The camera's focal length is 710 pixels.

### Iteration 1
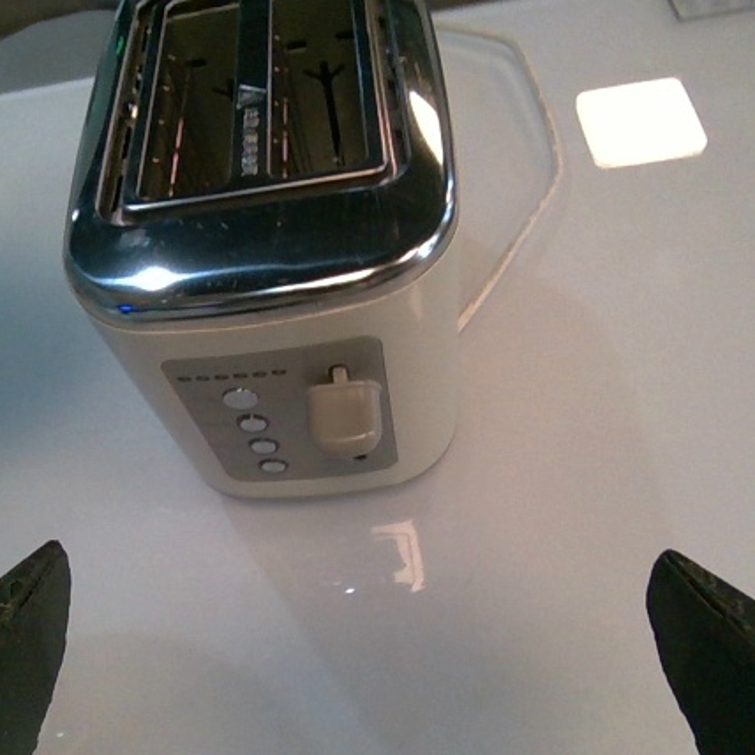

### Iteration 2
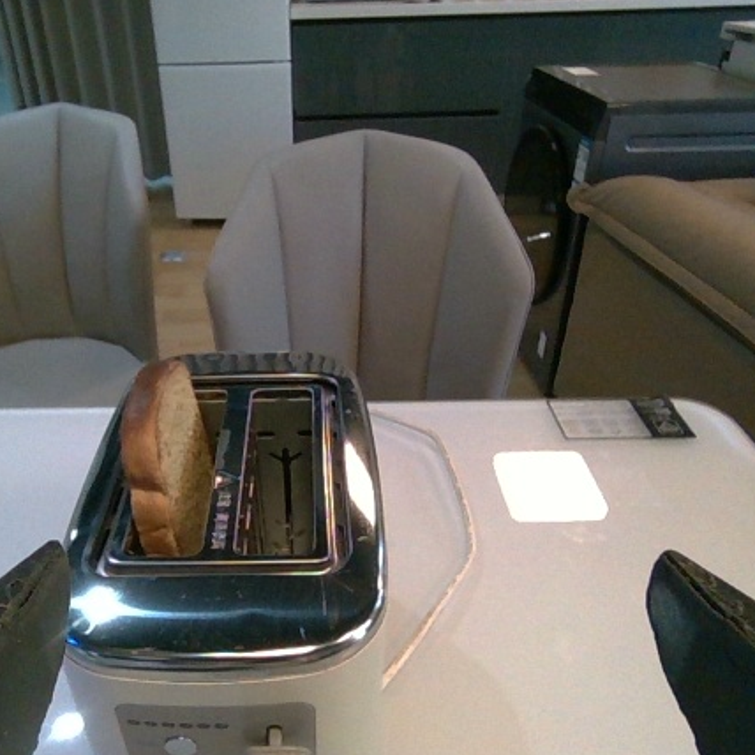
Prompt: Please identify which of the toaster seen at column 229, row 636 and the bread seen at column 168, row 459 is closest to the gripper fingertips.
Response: toaster

